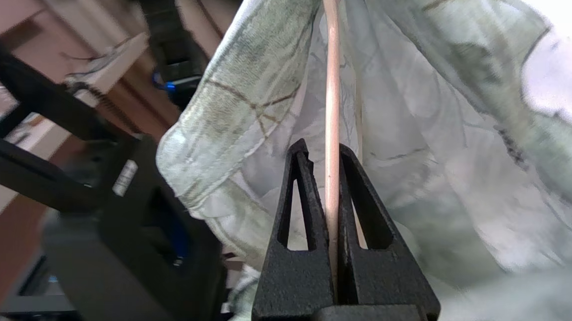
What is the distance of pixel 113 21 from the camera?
1.424 meters

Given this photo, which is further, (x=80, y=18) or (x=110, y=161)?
(x=80, y=18)

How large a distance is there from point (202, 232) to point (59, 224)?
8.53 inches

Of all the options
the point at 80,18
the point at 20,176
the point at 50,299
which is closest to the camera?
the point at 20,176

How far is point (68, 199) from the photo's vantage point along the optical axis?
27.8cm

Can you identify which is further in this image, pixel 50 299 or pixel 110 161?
pixel 50 299

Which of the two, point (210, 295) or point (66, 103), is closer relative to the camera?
point (66, 103)

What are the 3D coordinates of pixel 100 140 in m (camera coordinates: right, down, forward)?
(-0.196, -0.021, 0.339)

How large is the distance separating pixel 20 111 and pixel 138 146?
0.372 feet

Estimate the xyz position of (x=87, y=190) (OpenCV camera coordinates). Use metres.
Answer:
(-0.176, 0.027, 0.285)

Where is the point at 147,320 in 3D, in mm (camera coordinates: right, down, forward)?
(-168, 194, 384)

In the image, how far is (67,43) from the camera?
1390 mm

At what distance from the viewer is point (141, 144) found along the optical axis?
35.7cm

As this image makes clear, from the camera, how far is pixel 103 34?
1.442m

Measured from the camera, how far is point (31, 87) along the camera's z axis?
12.32 inches

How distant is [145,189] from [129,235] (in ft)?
0.178

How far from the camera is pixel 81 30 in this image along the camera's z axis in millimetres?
1397

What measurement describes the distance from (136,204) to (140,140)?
0.235 ft

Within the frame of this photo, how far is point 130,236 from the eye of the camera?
326 mm

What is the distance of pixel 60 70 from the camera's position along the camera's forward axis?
1.350 metres

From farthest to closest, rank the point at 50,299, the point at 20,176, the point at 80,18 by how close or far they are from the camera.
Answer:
the point at 80,18
the point at 50,299
the point at 20,176

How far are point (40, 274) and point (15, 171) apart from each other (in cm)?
31.4

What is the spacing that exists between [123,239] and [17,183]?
9.9 cm
